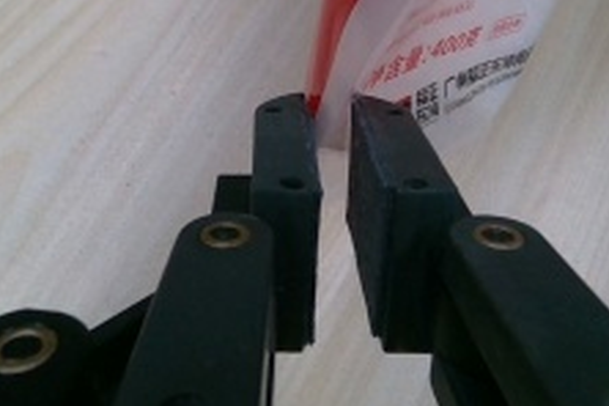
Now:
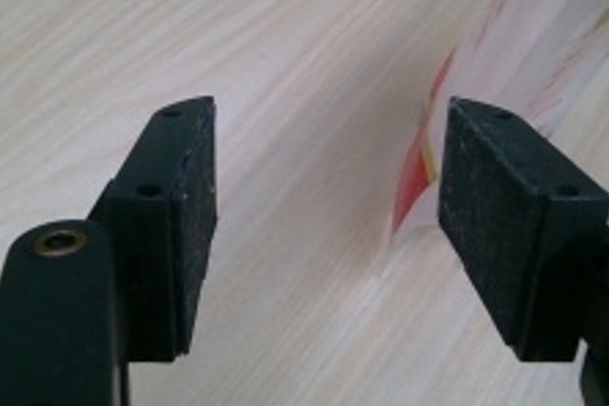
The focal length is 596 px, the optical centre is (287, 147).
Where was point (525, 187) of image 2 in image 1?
on the gripper
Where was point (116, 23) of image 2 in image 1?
out of view
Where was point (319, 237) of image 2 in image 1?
hidden
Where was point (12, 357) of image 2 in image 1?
on the gripper
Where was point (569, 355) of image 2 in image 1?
on the gripper
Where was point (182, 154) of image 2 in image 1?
on the gripper
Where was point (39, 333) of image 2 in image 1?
on the gripper
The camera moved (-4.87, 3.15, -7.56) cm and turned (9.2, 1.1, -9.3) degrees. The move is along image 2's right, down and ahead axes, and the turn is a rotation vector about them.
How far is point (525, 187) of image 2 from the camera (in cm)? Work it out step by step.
Same point in image 1: it moves with the camera, so can't triangulate
Estimated depth ~ 8.1 cm
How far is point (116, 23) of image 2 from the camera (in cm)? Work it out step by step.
Same point in image 1: out of view, so can't triangulate
Estimated depth ~ 26.5 cm
